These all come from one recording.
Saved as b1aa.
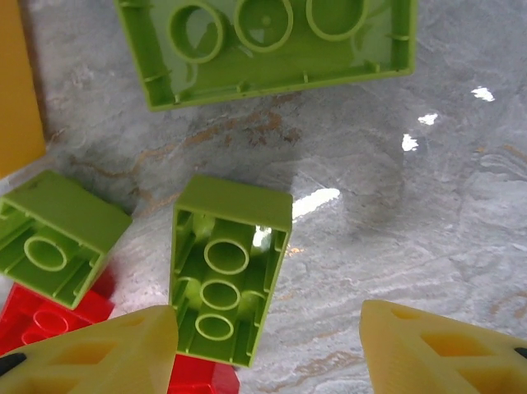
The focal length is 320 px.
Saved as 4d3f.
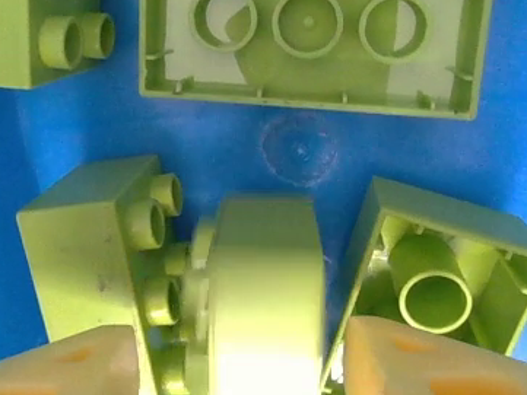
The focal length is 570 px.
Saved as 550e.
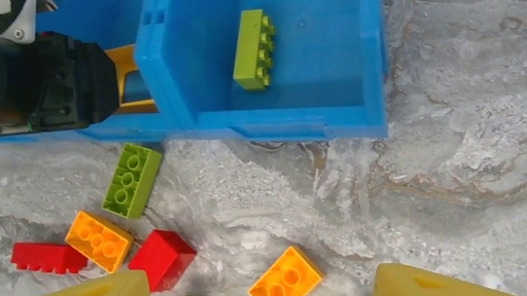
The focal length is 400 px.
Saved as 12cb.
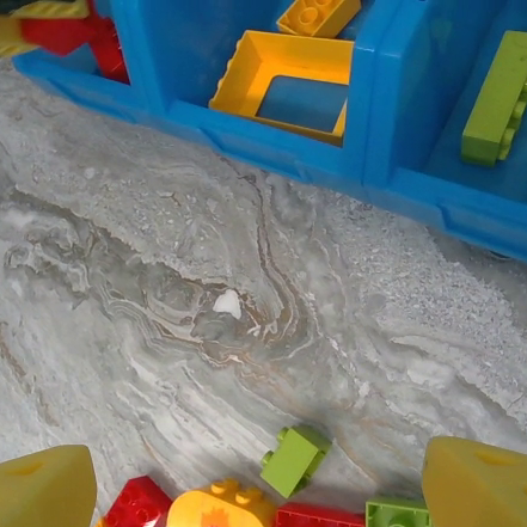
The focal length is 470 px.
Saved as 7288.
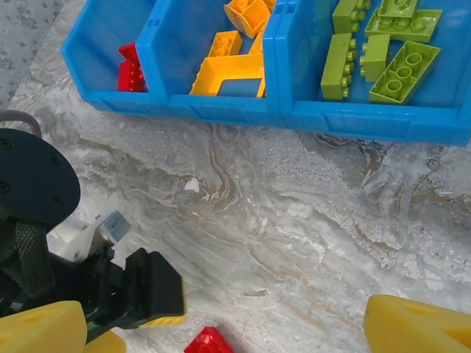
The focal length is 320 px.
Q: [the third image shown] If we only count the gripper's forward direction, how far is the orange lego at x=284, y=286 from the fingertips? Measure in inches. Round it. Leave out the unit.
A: 6
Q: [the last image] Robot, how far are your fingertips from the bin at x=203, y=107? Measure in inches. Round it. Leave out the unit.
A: 12
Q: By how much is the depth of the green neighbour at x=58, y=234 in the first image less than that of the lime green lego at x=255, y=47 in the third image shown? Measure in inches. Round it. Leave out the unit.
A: 9
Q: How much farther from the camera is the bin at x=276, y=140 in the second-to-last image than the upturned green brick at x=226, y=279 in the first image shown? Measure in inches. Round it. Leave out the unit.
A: 7
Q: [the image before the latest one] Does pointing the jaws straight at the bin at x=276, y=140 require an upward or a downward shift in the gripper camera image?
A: up
